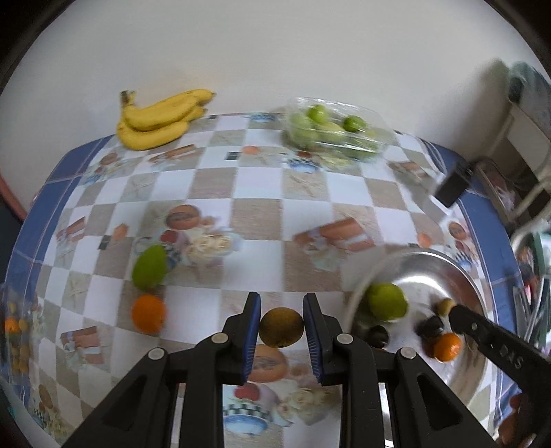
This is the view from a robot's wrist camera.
### camera to the spot at pixel [162, 174] distance pls
I need it in millimeters.
299 millimeters

### camera to the spot at pixel [450, 283] distance pls
I need it in millimeters.
216 millimeters

### camera to the spot at pixel [141, 181] distance pls
I need it in millimeters.
292 millimeters

### camera to the spot at pixel [201, 212] distance pls
I need it in millimeters.
266 millimeters

### camera to the spot at pixel [255, 71] distance pls
I need it in millimeters.
325 millimeters

### camera to the spot at pixel [234, 171] distance pls
I need it in millimeters.
304 millimeters

### Please tell me the depth of the spot at pixel [230, 349] as seen from the camera. I need it in millimeters.
71 millimeters

### I need the actual distance from the spot at pixel [162, 174] to the spot at pixel [255, 71], not the on-screen one. I need it in millimeters.
279 millimeters

